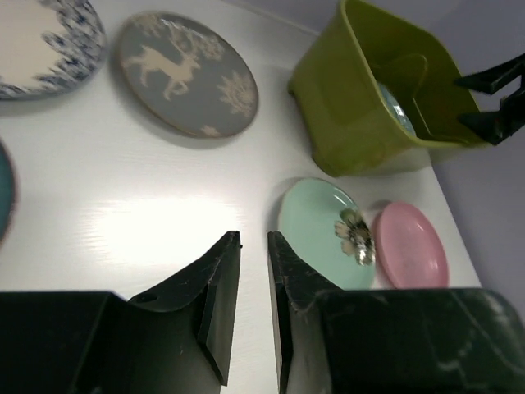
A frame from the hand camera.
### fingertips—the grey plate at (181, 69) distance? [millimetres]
391mm

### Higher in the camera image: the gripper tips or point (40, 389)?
the gripper tips

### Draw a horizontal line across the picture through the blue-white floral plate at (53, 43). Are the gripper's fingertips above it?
no

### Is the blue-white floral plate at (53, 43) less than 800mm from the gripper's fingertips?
yes

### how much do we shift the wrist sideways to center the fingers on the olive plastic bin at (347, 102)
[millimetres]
right by 130mm

